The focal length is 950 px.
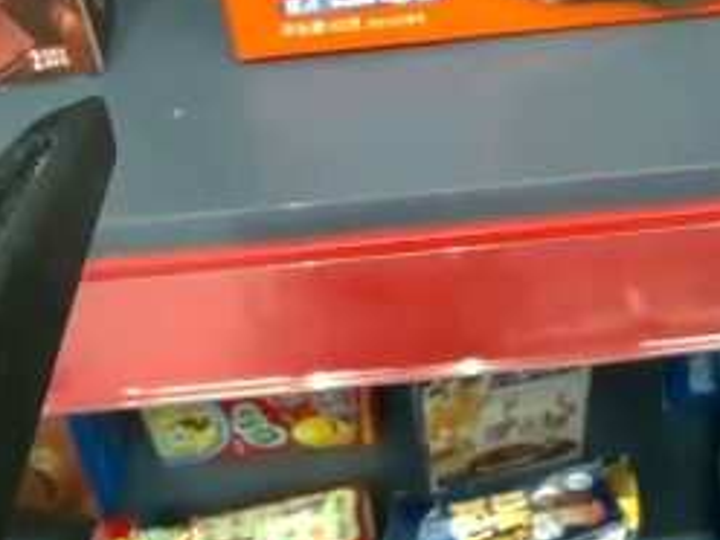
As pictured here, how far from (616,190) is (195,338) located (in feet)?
0.37

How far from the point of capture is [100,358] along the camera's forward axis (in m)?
0.24

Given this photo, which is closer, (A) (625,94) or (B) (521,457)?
(A) (625,94)

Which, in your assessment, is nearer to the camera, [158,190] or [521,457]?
[158,190]

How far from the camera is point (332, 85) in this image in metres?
0.27

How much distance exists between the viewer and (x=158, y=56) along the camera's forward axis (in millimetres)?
289

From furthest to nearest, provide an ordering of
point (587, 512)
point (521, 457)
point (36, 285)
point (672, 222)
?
point (521, 457)
point (587, 512)
point (672, 222)
point (36, 285)

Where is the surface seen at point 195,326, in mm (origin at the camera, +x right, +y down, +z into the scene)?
(-40, 13, 242)

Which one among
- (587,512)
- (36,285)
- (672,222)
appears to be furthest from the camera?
(587,512)

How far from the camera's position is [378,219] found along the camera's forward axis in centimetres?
24.3

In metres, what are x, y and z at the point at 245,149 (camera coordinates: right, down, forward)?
(-0.031, -0.033, 0.258)

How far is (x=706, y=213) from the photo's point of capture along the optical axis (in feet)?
0.78

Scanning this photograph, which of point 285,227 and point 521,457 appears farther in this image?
point 521,457

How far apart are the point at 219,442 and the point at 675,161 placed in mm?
437

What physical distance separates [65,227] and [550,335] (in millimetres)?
160

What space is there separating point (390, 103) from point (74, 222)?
0.546 ft

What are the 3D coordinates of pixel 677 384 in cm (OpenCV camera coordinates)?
(21.2, 7.4, 63.9)

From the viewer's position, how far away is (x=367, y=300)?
0.787ft

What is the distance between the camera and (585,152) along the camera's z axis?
0.25 meters

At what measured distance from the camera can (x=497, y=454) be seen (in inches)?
23.86

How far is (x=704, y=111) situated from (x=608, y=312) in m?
0.06

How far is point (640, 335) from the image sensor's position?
245 mm

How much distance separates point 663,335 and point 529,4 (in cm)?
10.3
